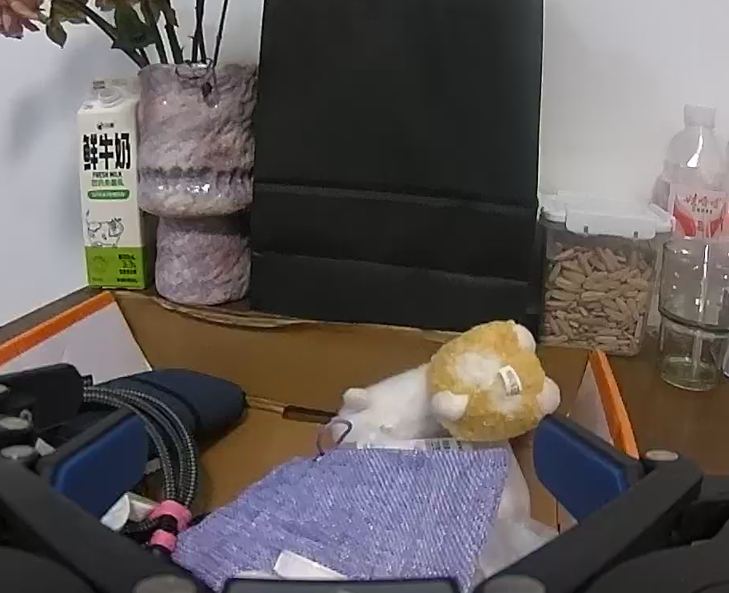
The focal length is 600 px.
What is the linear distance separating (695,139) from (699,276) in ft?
0.443

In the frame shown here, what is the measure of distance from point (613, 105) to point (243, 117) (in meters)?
0.365

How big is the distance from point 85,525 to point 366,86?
470mm

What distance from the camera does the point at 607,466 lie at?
10.0cm

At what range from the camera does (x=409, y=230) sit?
1.668ft

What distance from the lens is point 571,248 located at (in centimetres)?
47.8

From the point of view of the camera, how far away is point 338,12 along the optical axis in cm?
47.5

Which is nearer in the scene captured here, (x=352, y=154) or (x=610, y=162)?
(x=352, y=154)

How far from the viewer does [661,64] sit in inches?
19.89

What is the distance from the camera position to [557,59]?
534 mm

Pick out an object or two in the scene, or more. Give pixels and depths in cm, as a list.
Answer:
- plush toy [493, 379]: 25.3 cm
- purple cloth [365, 507]: 23.5 cm

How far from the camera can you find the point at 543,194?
564 millimetres

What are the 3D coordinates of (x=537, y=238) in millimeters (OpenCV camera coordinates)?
(145, -48, 481)

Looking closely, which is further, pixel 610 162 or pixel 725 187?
pixel 610 162

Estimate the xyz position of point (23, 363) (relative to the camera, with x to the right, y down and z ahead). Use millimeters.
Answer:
(-200, 41, 309)

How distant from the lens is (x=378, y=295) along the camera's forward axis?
52.9cm

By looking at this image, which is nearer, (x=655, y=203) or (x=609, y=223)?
(x=609, y=223)

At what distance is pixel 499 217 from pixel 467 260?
1.84 inches
